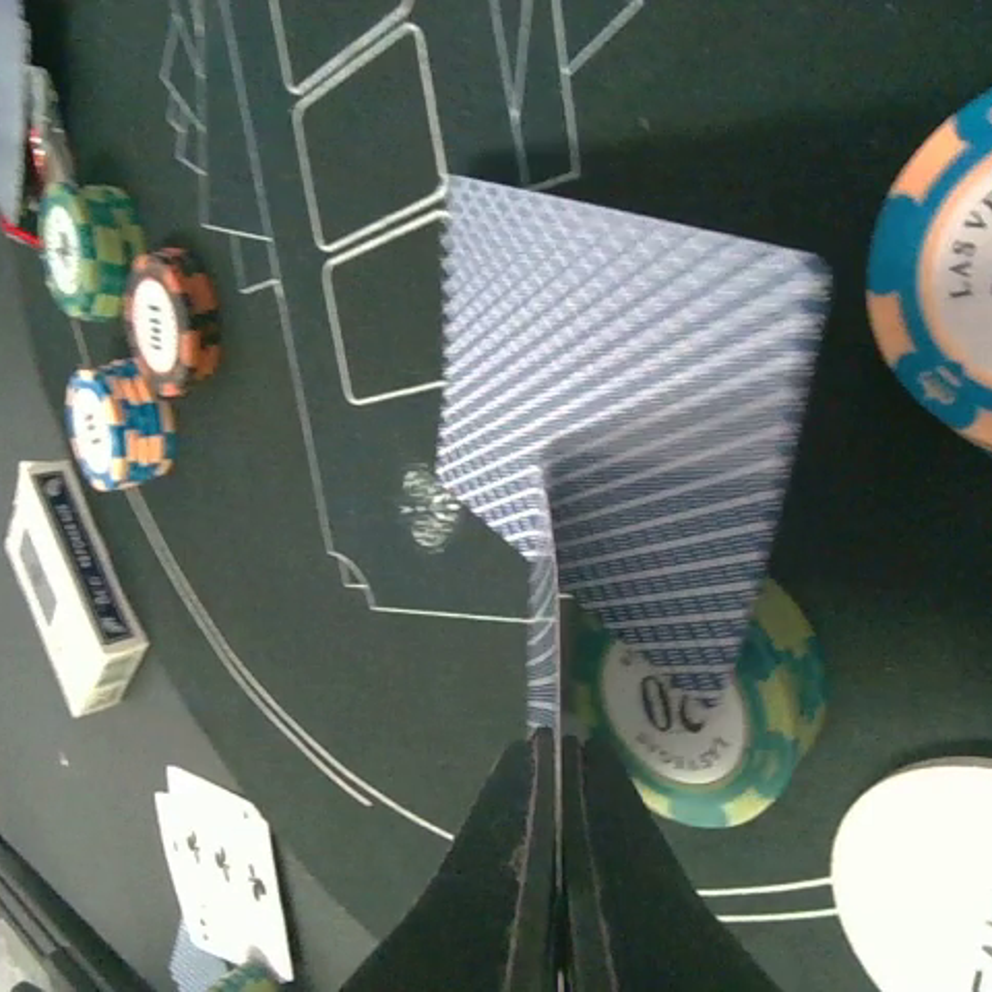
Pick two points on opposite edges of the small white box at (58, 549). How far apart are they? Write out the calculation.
Real size ≈ 11.0 cm
Endpoints: (24, 461), (119, 703)
Size in the image = √((119 - 24)² + (703 - 461)²) = 260 px
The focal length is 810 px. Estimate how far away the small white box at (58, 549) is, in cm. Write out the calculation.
Depth = focal length × real size / size in the image = 810 × 11.0 / 260 = 34.3 cm
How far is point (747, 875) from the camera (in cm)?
13.9
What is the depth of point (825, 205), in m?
0.108
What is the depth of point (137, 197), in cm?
24.4
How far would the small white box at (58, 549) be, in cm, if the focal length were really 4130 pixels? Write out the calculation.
Depth = focal length × real size / size in the image = 4130 × 11.0 / 260 = 174.7 cm
